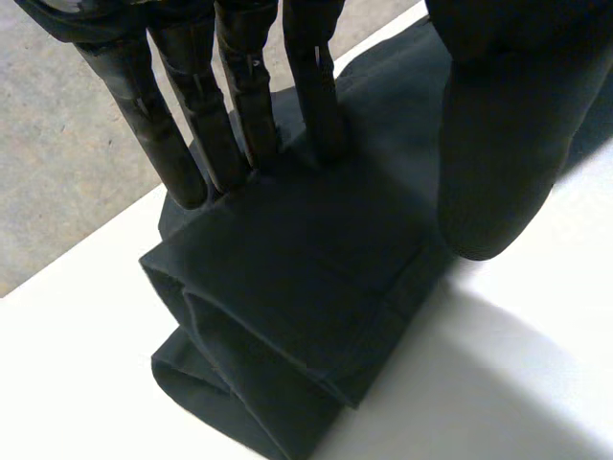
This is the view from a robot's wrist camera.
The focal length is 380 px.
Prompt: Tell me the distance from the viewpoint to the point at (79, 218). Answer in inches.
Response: 24.2 in

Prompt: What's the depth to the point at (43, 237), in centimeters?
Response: 59.9 cm

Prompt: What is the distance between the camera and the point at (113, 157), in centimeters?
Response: 61.3 cm

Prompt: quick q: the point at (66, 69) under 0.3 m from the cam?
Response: No

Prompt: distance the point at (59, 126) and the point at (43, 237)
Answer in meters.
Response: 0.179 m

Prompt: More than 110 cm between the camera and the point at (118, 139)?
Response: No

